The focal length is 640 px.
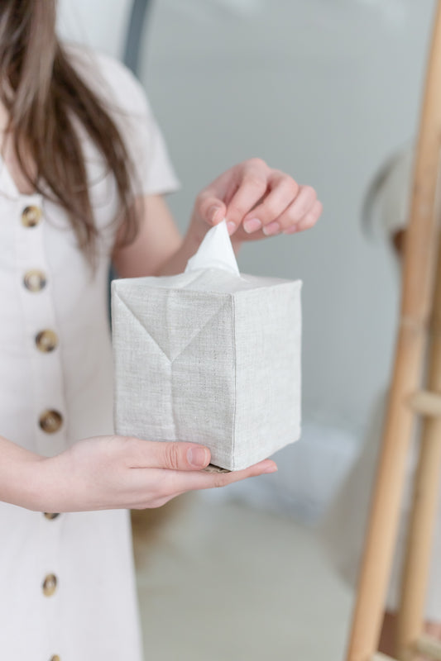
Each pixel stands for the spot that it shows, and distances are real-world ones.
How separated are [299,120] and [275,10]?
16.1 inches

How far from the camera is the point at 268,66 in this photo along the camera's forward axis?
2439 mm

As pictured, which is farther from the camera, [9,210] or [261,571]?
[261,571]

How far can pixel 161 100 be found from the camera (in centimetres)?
257

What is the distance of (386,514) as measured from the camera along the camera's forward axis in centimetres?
86

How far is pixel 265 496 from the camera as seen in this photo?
248 centimetres

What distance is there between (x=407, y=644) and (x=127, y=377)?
618 mm

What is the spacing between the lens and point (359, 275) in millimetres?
2521

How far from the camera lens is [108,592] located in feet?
2.33

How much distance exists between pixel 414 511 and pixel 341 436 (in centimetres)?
157

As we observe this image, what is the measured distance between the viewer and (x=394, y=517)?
86 centimetres

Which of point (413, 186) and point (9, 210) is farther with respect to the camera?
point (413, 186)

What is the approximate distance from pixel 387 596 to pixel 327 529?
320 mm

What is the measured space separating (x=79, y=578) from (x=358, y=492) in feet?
2.63

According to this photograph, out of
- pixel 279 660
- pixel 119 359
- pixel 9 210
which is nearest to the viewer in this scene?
pixel 119 359

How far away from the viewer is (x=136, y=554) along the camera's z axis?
206cm

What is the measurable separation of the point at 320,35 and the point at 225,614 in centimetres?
197

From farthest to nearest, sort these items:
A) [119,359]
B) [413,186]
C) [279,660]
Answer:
[279,660], [413,186], [119,359]

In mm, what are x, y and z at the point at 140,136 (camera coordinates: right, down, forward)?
(-102, -246, 812)

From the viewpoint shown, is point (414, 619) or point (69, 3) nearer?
point (414, 619)

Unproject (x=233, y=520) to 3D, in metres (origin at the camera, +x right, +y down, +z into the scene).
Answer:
(0.05, 0.70, 2.35)

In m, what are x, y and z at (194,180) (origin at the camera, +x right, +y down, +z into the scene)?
(-0.10, -0.61, 2.62)

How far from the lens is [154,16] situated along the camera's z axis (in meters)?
2.27
